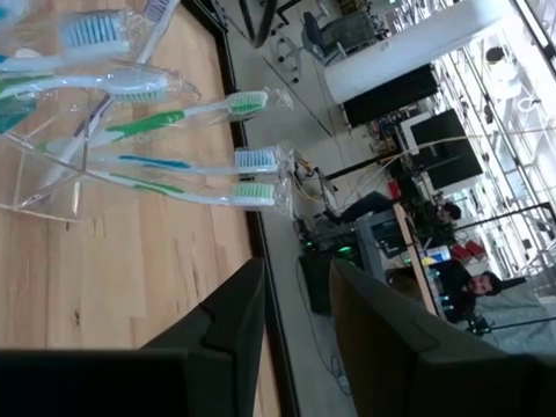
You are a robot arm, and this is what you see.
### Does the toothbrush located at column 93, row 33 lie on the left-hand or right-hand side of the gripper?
left

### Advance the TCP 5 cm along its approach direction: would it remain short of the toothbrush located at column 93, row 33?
yes

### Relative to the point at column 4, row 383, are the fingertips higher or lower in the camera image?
higher

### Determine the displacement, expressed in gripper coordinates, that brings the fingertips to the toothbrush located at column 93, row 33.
7.7 cm to the left; 6.9 cm up; 6.6 cm forward

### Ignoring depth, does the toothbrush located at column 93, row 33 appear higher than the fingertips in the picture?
yes

